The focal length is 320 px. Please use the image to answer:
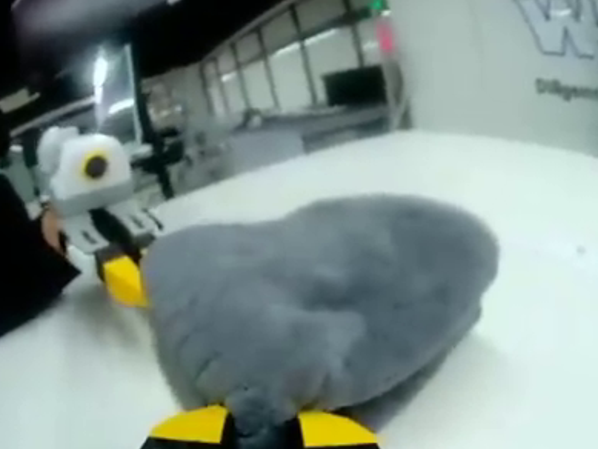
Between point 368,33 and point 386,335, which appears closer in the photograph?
point 386,335

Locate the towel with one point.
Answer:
(332,289)

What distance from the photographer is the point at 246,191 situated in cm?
62.9

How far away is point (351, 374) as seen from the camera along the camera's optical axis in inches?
4.25

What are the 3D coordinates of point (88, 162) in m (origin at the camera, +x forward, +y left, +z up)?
(0.232, 0.175, 0.058)

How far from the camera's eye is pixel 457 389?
150 millimetres

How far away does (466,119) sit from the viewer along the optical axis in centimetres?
222.1

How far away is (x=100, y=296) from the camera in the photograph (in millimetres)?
321

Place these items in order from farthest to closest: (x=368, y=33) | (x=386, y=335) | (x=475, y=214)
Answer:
1. (x=368, y=33)
2. (x=475, y=214)
3. (x=386, y=335)

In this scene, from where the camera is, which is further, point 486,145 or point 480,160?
point 486,145

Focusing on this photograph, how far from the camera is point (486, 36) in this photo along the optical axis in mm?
1817

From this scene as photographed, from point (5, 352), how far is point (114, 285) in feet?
0.69

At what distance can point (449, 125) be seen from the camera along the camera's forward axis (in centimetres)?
233.6

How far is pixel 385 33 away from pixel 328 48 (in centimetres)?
167.3

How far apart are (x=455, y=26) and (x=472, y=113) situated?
0.68 meters

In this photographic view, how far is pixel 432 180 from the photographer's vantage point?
0.50 meters

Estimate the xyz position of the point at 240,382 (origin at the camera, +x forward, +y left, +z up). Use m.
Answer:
(0.098, 0.018, -0.052)

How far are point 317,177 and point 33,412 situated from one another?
583 millimetres
